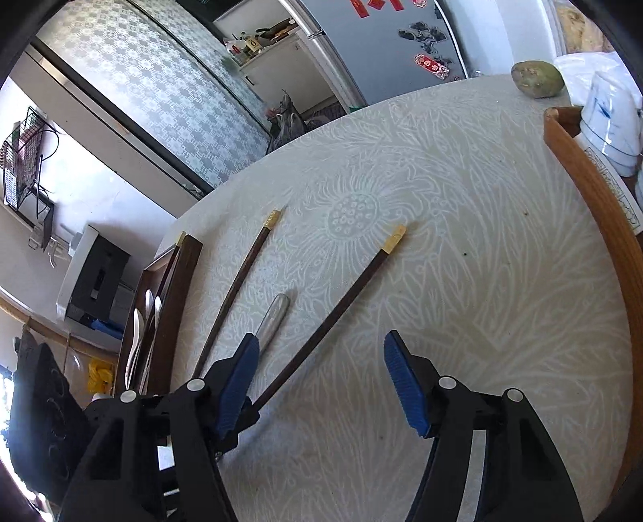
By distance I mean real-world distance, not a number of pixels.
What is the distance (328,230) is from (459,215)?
104 millimetres

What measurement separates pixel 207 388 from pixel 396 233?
0.467ft

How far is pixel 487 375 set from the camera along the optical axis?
0.094 m

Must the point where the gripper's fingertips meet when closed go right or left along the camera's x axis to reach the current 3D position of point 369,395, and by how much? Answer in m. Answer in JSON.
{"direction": "right", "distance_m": 0.026}

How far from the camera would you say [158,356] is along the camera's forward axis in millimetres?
227

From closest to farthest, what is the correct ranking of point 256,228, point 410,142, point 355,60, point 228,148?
point 410,142 < point 256,228 < point 355,60 < point 228,148

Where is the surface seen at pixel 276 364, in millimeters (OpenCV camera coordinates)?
(-31, 67, 165)

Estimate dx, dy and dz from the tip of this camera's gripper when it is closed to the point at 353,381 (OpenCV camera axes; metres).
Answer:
(0.018, 0.027, 0.002)

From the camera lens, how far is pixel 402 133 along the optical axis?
21.1 cm

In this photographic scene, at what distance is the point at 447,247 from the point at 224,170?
1.187 m

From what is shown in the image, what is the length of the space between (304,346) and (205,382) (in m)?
0.089

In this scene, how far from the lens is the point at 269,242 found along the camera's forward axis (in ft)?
0.775

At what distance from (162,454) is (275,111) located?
1940 mm

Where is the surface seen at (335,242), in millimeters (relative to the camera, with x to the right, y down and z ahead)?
(11, -22, 190)

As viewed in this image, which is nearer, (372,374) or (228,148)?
(372,374)

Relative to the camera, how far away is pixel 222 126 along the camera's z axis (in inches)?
44.67

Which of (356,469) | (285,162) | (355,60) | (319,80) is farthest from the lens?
(319,80)

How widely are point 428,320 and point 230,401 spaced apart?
0.349 ft

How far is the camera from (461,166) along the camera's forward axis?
0.157 m

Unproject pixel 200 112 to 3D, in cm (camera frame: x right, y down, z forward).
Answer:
(-63.2, -83.6, 98.7)

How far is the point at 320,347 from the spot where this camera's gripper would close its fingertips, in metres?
0.028

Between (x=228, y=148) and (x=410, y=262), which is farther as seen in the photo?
(x=228, y=148)

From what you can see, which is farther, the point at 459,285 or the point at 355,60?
the point at 355,60

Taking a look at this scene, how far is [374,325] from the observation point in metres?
0.142

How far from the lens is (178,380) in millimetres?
220

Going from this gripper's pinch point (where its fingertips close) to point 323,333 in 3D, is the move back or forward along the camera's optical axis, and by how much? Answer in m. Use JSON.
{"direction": "forward", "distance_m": 0.027}

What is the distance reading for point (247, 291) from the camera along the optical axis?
0.722 feet
